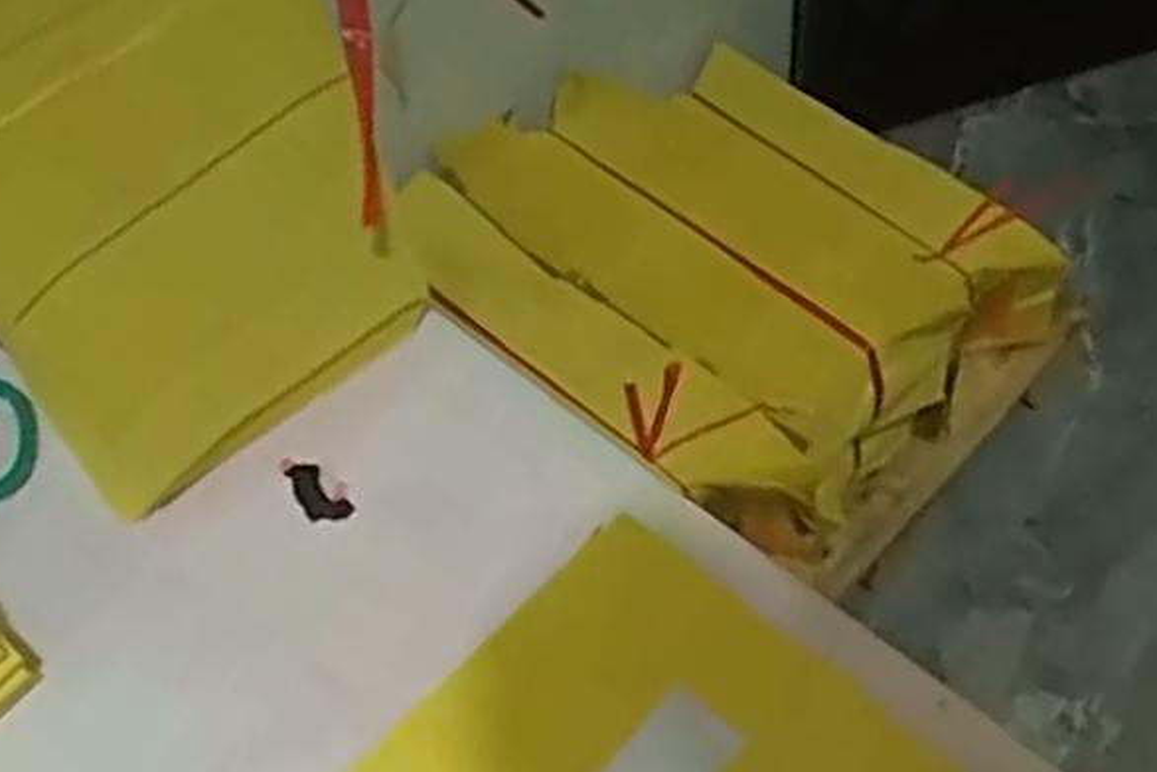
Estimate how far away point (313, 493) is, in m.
0.594
